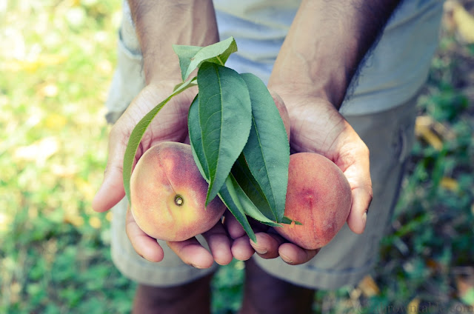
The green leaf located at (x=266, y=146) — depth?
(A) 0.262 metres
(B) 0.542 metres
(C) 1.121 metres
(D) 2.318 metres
B

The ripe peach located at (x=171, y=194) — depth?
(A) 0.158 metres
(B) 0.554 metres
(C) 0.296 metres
B

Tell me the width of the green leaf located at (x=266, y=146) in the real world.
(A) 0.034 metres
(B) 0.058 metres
A

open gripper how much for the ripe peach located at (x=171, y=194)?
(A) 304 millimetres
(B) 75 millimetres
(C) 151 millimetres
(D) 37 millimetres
B

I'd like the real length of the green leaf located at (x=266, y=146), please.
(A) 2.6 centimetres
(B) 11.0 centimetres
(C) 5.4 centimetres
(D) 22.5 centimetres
B

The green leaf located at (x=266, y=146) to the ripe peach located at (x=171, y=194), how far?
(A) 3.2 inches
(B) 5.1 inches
A

